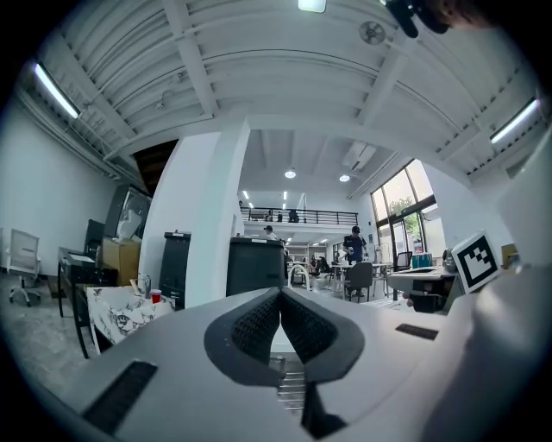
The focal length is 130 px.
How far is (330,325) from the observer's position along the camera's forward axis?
0.054m

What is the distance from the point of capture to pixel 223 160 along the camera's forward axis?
3.226 ft

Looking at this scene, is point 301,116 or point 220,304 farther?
point 301,116

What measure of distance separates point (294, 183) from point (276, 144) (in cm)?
212.7

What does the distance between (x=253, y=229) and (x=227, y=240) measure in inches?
185.57

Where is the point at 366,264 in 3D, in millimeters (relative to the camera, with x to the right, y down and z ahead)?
(1403, 658, 1771)

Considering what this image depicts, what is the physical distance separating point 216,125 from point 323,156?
200.92 inches

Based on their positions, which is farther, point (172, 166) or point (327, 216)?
point (327, 216)

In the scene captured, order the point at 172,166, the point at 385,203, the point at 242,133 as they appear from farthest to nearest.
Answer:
the point at 385,203 > the point at 172,166 > the point at 242,133

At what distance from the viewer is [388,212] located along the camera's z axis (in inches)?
178.78

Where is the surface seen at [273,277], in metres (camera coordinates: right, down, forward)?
(-0.029, 0.485, 1.104)

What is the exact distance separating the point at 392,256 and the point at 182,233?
6442 millimetres

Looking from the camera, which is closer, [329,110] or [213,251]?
[213,251]

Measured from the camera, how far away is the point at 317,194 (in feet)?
20.516

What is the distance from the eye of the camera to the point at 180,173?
137.3 centimetres

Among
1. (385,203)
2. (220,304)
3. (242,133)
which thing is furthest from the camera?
(385,203)

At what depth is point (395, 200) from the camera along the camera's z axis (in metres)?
4.112

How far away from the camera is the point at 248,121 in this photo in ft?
4.204

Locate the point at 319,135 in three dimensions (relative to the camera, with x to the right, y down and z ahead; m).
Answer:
(1.619, -3.328, 4.307)

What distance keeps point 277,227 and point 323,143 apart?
13.422 ft

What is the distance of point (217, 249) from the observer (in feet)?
2.626

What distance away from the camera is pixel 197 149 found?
1.502 m

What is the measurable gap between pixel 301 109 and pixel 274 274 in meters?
1.846
